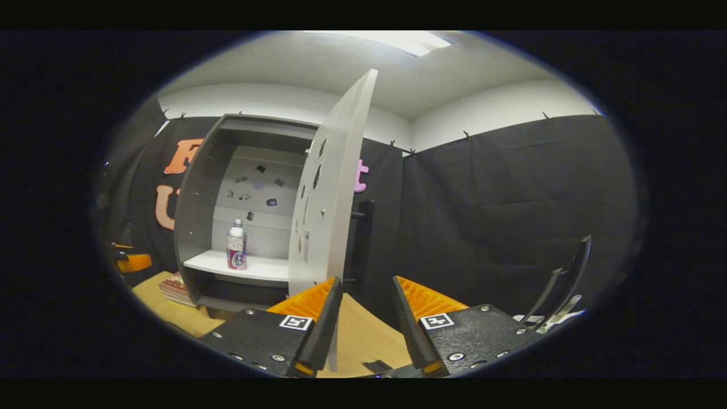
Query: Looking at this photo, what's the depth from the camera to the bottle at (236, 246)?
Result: Approximately 437 mm.
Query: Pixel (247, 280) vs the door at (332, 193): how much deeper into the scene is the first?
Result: Approximately 555 mm.
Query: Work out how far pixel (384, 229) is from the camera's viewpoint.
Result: Approximately 1236 mm.
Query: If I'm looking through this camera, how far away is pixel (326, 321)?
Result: Approximately 75 mm.
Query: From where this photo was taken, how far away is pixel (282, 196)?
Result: Approximately 777 mm.
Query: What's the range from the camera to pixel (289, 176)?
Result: Approximately 800 mm.
